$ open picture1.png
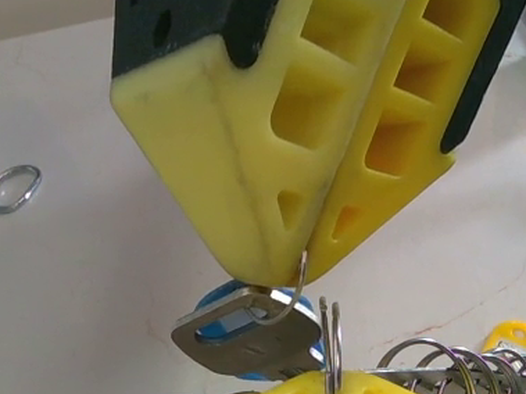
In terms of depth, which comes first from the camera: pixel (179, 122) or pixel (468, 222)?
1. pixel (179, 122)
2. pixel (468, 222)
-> 1
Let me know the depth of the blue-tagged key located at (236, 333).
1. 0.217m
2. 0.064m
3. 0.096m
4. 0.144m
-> 3
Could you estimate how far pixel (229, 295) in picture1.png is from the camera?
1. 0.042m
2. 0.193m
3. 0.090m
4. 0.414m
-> 3
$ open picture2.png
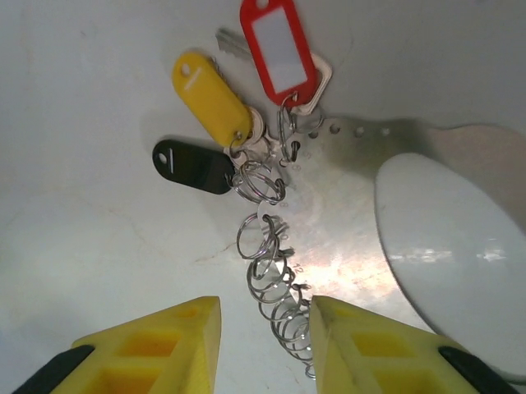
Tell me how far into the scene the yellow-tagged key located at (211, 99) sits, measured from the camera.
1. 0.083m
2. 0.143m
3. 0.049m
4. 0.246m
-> 2
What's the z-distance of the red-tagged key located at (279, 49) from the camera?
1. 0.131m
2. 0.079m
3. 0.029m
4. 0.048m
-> 1
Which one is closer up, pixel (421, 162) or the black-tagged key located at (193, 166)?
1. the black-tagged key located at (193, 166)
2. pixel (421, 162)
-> 2
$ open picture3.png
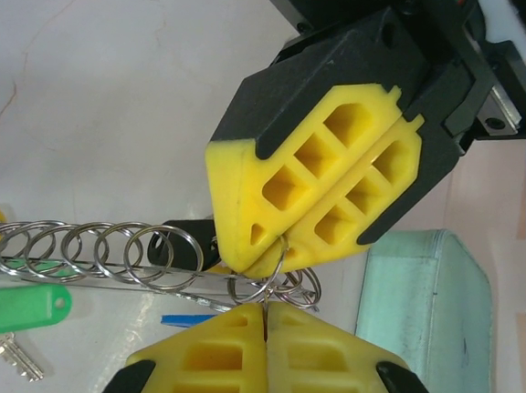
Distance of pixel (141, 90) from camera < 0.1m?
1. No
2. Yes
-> 1
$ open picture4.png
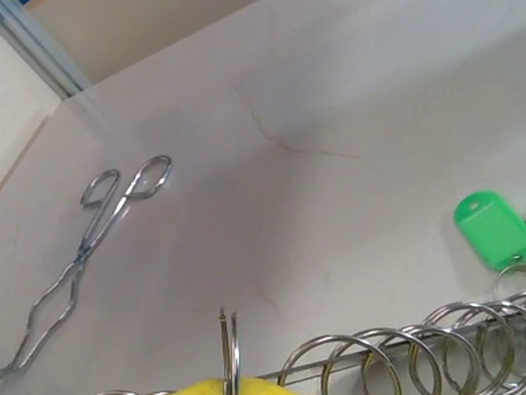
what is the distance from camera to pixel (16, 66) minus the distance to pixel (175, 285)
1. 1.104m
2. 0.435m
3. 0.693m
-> 2
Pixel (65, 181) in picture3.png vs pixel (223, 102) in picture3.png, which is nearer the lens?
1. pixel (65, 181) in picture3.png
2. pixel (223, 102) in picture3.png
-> 1
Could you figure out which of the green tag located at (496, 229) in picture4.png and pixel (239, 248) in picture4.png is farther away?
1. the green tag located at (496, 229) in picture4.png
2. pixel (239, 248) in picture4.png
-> 2
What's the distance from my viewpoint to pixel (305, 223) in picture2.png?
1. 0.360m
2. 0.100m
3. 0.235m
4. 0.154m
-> 4
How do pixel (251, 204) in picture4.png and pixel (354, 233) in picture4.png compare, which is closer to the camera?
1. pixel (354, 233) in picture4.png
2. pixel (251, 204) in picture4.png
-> 1
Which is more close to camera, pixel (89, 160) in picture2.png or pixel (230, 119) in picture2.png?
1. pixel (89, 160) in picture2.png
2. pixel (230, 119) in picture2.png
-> 2
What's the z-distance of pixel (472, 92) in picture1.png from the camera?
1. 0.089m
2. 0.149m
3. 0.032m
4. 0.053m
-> 1
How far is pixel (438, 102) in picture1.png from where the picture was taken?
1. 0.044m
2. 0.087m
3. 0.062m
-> 2
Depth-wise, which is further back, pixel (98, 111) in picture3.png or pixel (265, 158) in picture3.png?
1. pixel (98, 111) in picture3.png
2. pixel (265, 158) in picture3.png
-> 1
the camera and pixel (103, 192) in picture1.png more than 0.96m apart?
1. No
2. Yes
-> 1
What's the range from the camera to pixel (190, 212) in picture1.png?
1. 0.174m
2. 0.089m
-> 2
